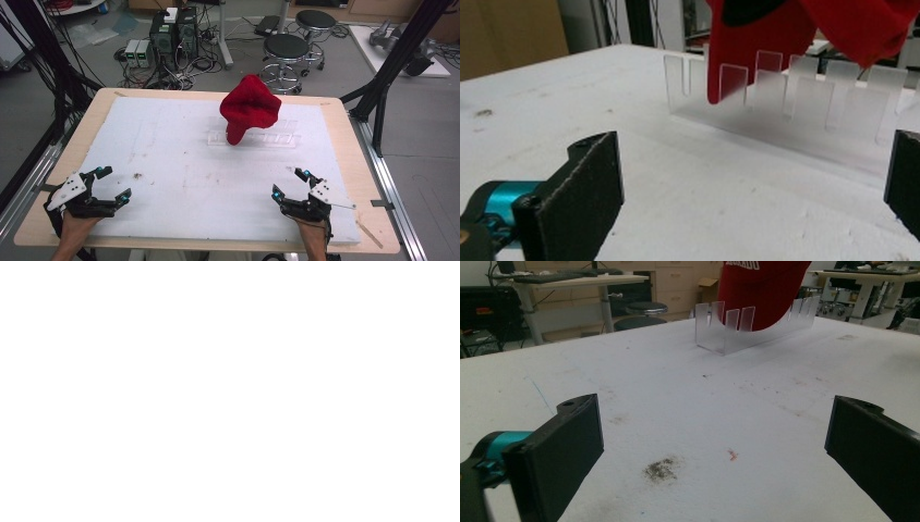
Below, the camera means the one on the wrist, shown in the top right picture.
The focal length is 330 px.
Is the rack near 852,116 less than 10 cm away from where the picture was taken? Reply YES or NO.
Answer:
NO.
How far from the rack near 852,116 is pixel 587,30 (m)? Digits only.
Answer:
2.196
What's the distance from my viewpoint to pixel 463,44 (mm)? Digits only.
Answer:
1653
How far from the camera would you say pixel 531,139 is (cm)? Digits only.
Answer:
34.4
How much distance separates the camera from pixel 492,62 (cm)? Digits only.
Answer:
175.3
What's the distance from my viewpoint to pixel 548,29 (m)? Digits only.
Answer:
1.879
